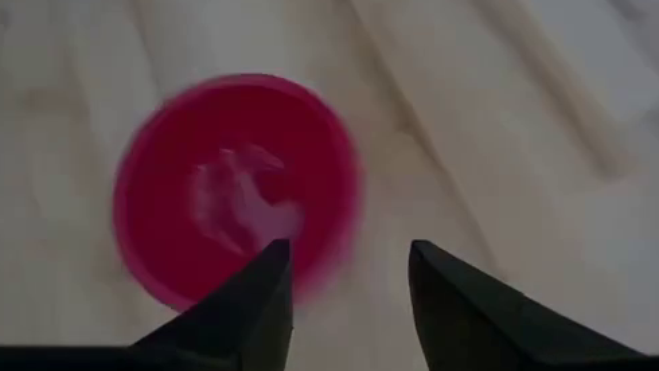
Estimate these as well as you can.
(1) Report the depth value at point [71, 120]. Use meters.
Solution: approx. 0.274 m
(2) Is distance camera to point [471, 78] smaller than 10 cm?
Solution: nope
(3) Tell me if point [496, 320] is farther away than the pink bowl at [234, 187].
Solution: nope
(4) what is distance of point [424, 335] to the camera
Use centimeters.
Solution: approx. 9.5 cm
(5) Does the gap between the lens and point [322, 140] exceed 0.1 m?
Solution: yep
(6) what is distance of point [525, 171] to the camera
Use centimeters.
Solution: approx. 24.4 cm
